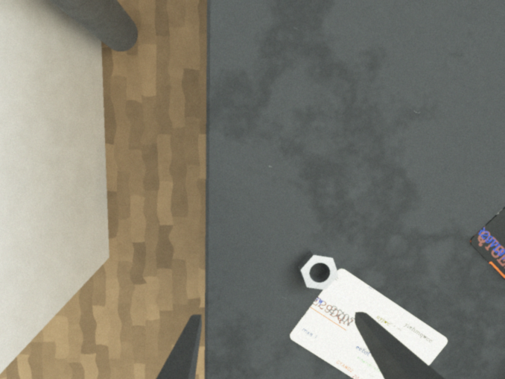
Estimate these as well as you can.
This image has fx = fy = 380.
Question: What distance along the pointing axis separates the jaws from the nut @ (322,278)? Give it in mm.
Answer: approximately 107 mm

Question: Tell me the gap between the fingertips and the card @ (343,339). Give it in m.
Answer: approximately 0.144 m

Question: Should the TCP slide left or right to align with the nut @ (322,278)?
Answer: right

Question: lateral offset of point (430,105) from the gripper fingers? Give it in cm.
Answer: 9.8 cm to the right

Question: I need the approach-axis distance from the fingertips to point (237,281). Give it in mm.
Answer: approximately 111 mm

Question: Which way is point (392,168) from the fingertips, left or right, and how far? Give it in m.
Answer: 0.079 m to the right

